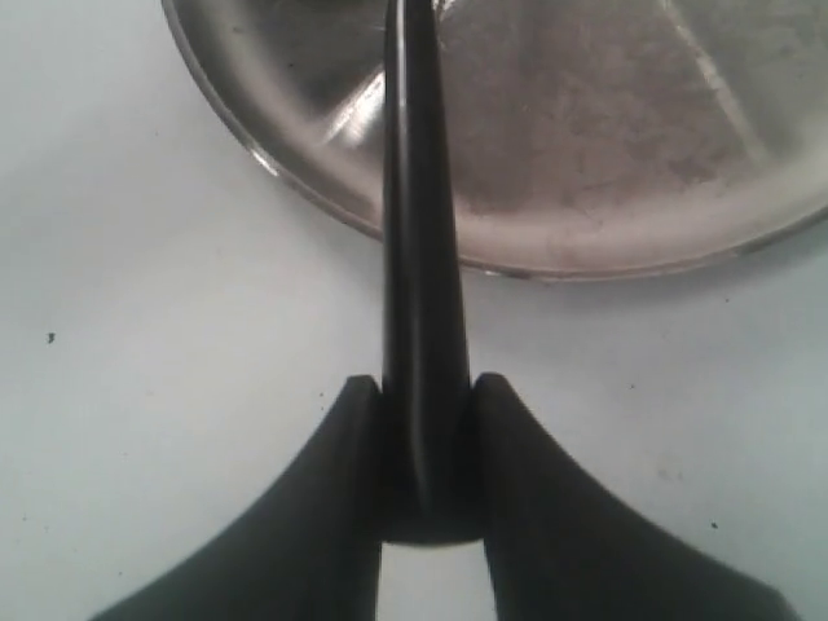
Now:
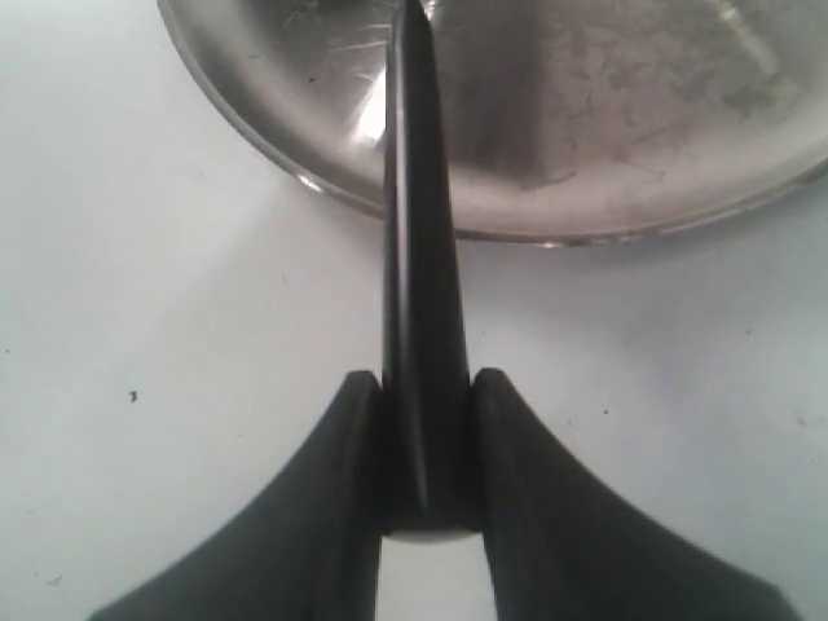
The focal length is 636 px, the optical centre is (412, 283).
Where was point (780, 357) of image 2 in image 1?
[672, 412]
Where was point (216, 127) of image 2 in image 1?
[195, 94]
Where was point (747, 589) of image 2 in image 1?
on the gripper
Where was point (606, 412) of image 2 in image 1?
hidden
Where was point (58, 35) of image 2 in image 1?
out of view
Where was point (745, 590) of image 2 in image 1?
on the gripper
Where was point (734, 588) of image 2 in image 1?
on the gripper
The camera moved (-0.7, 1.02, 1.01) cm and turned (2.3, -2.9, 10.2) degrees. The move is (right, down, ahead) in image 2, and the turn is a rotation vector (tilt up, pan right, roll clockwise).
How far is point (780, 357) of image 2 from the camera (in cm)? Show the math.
Same point in image 1: (672, 412)
Lens distortion: small
Without the rotation = (672, 412) rotated by (-2.3, 2.9, -10.2) degrees = (734, 389)
Shift in x = 734 − 780 = -46 px
Pixels from centre = 734 − 412 = 322 px
Depth = (focal length × move right − pixels from centre × move ahead) / shift = (636 × (-0.7) − 322 × 1.01) / (-46) = (-445.2 − 325.22) / (-46) = -770.42 / (-46) = 16.7 cm
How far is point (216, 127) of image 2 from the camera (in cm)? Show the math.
Same point in image 1: (195, 94)
Lens distortion: small
Without the rotation = (195, 94) rotated by (-2.3, 2.9, -10.2) degrees = (205, 162)
Shift in y = 162 − 127 = 35 px
Pixels from centre = 162 − 283 = -121 px
Depth = (focal length × move down − pixels from centre × move ahead) / shift = (636 × 1.02 − (-121) × 1.01) / 35 = (648.72 − (-122.21)) / 35 = 770.93 / 35 = 22.0 cm
